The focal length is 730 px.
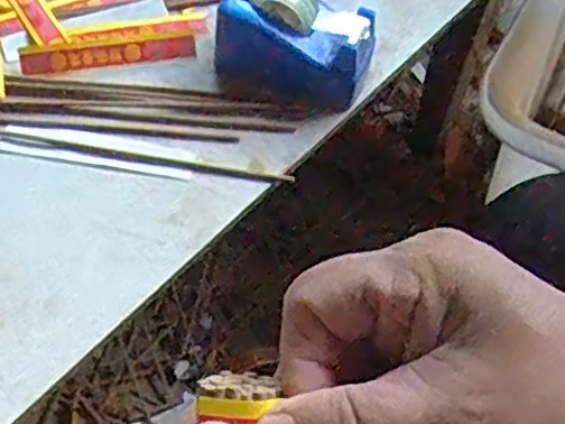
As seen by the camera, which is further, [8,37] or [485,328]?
[8,37]

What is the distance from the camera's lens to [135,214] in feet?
1.423

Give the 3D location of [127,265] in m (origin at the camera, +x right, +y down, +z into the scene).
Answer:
(-0.090, 0.031, 0.418)

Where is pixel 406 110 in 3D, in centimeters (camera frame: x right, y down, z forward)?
(16.9, -13.8, 100.6)

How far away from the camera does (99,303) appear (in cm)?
40.6

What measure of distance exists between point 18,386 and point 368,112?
2.328 ft

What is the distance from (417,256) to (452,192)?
79.8 centimetres

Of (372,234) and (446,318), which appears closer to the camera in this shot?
(446,318)

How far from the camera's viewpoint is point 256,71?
47.1 cm

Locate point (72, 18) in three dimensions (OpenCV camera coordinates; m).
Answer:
(-0.145, -0.133, 0.498)

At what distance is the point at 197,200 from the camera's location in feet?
1.444

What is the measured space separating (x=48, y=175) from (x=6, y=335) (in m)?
0.104

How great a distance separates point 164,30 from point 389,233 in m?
0.471

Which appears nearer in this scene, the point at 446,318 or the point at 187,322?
the point at 446,318

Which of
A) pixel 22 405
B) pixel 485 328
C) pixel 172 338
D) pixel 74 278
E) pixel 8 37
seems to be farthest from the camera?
pixel 172 338

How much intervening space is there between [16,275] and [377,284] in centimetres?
27.9

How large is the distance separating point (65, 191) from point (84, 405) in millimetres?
426

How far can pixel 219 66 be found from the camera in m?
0.491

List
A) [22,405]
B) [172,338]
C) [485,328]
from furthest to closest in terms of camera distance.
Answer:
[172,338] > [22,405] > [485,328]

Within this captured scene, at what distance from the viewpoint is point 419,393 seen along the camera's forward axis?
0.609 ft

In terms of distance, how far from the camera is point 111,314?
40.4cm

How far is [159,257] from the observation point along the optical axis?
16.65 inches

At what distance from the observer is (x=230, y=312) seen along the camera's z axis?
87.4 cm
